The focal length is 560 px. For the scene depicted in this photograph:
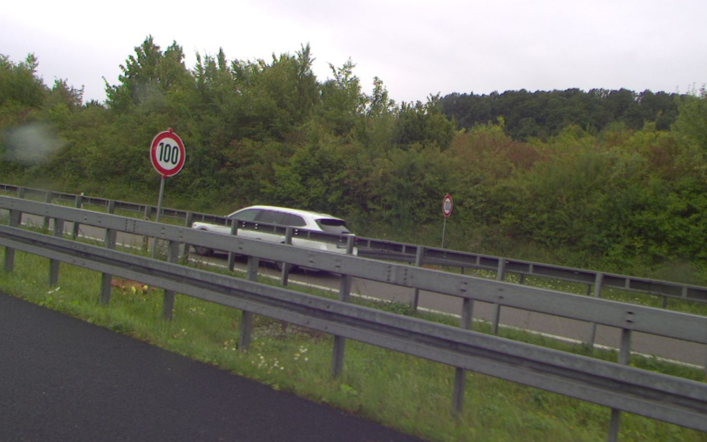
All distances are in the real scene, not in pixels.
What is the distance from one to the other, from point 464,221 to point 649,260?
7207mm

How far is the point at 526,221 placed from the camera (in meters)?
21.9

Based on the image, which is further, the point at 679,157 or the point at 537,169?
the point at 537,169

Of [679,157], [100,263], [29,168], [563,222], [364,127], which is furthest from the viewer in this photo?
[29,168]

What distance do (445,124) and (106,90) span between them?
88.6ft

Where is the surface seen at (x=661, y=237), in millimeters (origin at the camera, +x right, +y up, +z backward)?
(10732, -556, -19201)

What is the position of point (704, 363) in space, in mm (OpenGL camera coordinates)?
(5145, -2004, -8045)

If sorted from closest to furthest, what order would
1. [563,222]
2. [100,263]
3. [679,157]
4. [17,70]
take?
[100,263] < [679,157] < [563,222] < [17,70]

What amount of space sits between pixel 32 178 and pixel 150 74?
36.4 feet

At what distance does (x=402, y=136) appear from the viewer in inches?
1086

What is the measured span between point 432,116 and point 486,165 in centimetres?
441

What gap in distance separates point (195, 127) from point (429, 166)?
565 inches

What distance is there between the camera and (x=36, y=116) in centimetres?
4688

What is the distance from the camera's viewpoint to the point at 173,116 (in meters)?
33.2

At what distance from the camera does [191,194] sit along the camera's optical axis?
1281 inches

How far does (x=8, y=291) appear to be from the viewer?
302 inches

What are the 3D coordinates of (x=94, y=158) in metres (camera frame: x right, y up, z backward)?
(-16.87, 3.93, -37.25)

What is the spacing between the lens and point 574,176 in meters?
21.1

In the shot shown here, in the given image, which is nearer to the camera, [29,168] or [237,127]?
[237,127]

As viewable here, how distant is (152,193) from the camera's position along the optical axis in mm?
34531

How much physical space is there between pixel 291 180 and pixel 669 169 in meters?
16.6

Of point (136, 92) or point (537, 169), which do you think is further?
point (136, 92)

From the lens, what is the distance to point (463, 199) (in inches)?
941
